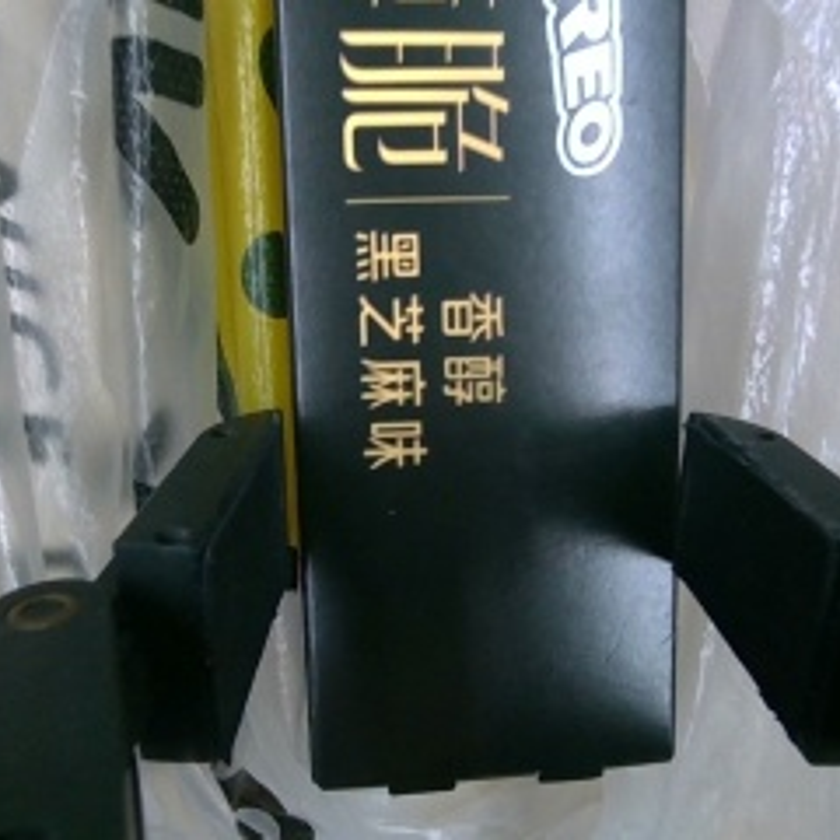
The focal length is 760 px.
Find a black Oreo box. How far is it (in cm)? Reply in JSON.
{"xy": [484, 113], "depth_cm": 8.2}
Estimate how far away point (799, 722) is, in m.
0.07
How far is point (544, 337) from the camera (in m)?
0.09
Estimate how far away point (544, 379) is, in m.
0.09
